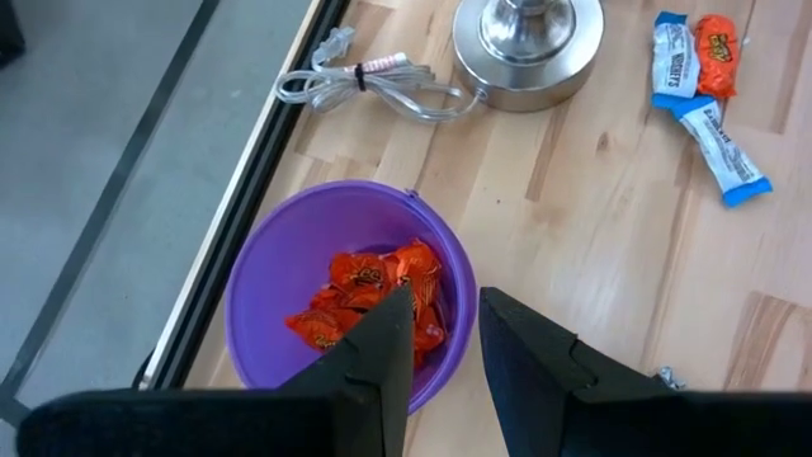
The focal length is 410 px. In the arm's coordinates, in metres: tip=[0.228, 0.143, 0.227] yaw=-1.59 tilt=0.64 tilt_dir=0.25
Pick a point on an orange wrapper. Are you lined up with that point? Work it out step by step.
Orange wrapper: pixel (717, 42)
Going straight down, the gripper lands at: (480, 331)
Gap right in the picture ≈ 0.204 m
Gap up in the picture ≈ 0.225 m
Picture right, in the arm's axes = (cos(yaw), sin(yaw)) = (cos(-1.59), sin(-1.59)) = (-0.019, -1.000)
Picture up, in the arm's axes = (-sin(yaw), cos(yaw)) = (1.000, -0.019)
Move = gap right × picture right + gap up × picture up = 0.204 × (-0.019, -1.000) + 0.225 × (1.000, -0.019) = (0.221, -0.208) m
Target = tip + move = (0.228, 0.143) + (0.221, -0.208) = (0.449, -0.065) m
Distance to move = √(0.221² + (-0.208)²) = 0.303 m
Lined up (within 0.02 m)? 0.303 ≥ 0.02, so no
